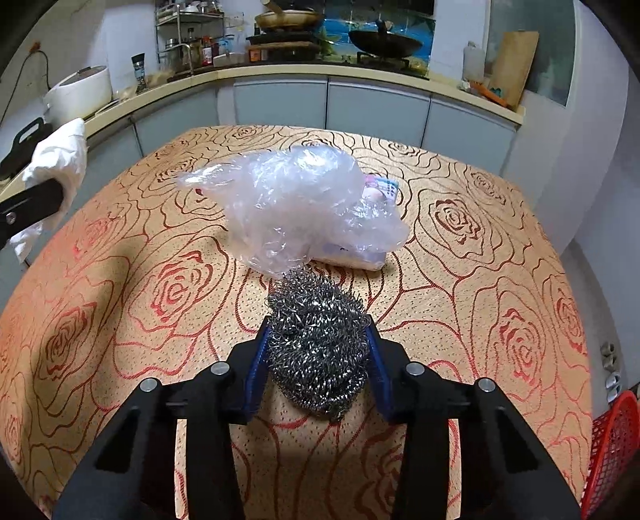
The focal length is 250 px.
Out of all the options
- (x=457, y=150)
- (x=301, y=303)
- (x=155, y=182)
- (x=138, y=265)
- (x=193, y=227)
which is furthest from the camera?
(x=457, y=150)

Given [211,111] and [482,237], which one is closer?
[482,237]

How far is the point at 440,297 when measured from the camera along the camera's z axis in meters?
0.16

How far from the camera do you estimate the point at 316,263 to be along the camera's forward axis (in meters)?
0.17

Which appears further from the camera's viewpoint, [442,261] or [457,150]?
[457,150]

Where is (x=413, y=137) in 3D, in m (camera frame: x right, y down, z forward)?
(0.345, -0.453, 0.765)

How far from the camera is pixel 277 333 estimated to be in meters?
0.10

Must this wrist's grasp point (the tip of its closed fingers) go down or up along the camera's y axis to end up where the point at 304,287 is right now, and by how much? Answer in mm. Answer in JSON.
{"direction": "up", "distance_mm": 26}

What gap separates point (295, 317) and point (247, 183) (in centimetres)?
7.9

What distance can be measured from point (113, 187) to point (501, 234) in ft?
1.71

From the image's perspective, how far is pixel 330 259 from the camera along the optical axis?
0.16 metres

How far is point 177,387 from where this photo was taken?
70 mm

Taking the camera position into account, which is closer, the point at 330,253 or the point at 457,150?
the point at 330,253

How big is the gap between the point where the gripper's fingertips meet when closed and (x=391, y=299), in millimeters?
56

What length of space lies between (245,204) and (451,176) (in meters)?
0.29

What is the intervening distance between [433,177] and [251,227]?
256mm

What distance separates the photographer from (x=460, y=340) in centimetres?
13.5

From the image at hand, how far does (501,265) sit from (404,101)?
0.76 meters

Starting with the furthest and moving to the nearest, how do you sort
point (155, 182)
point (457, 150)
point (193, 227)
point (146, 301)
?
point (457, 150) → point (155, 182) → point (193, 227) → point (146, 301)

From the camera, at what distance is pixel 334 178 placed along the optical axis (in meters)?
0.12

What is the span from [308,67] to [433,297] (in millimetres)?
855

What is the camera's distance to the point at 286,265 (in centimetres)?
15.2

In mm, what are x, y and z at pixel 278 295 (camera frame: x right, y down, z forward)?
(-17, 14, 106)

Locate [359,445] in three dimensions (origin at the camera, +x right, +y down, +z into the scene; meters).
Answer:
(0.020, 0.091, 0.097)

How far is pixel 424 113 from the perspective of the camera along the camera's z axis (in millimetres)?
687

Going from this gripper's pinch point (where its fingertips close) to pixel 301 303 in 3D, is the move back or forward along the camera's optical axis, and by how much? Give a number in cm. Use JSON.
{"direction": "back", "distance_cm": 3.0}

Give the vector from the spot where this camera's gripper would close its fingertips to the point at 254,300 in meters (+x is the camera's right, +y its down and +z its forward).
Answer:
(-0.042, -0.012, 0.024)
